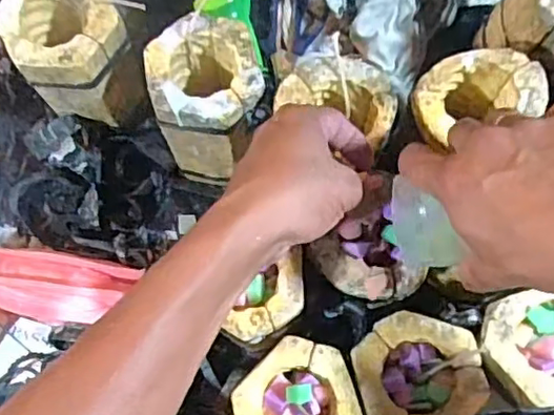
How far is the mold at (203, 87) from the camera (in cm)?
54.7
